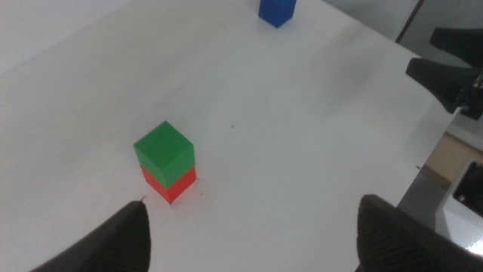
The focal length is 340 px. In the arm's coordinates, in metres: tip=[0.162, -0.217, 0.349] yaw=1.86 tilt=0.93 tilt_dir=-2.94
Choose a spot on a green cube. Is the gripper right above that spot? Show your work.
Green cube: pixel (164, 149)
Spot straight below the gripper: below the picture
Error right in the picture ≈ -0.068 m
Error up in the picture ≈ 0.166 m
Picture right, in the arm's axes = (cos(yaw), sin(yaw)) = (cos(1.86), sin(1.86)) = (-0.285, 0.958)
Picture up, in the arm's axes = (-sin(yaw), cos(yaw)) = (-0.958, -0.285)
Move = error right × picture right + error up × picture up = -0.068 × (-0.285, 0.958) + 0.166 × (-0.958, -0.285) = (-0.140, -0.112) m
New position = tip + move = (0.162, -0.217) + (-0.140, -0.112) = (0.022, -0.329) m
Length of the move = √((-0.140)² + (-0.112)²) = 0.179 m
Lined up (within 0.02 m)? 0.179 ≥ 0.02, so no
